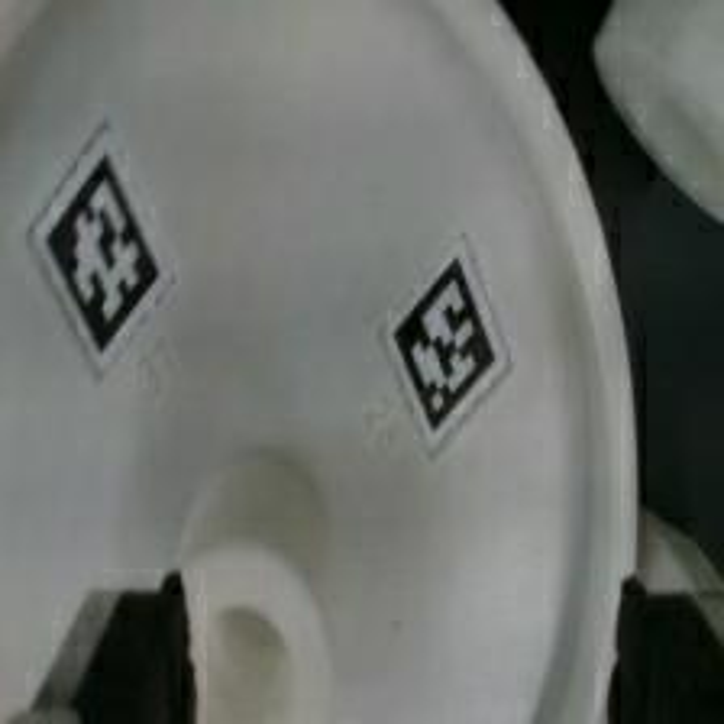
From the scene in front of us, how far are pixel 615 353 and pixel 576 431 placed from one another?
0.019 meters

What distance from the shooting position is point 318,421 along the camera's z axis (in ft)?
0.452

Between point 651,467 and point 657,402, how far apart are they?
11mm

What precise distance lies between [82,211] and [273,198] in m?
0.046

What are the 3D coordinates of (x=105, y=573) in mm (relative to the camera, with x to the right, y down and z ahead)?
(-73, 34, 142)

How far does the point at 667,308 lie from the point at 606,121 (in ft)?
0.117

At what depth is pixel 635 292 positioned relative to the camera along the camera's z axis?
0.140 metres

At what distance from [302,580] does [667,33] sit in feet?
0.322

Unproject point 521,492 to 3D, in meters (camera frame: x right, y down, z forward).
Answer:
(0.044, 0.022, 0.144)

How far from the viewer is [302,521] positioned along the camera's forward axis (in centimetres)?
13.1

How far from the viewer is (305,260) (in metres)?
0.130

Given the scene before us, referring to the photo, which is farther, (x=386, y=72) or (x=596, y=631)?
(x=596, y=631)

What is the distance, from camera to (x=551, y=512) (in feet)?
0.478

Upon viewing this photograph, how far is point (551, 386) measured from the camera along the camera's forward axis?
0.138 m

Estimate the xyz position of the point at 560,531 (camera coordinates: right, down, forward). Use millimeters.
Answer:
(55, 28, 146)

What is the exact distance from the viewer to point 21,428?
13.4cm

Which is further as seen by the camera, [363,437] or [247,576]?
[363,437]

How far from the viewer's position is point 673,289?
14.1 centimetres

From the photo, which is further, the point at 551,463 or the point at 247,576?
the point at 551,463

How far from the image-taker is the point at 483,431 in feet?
0.461

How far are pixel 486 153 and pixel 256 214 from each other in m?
0.058
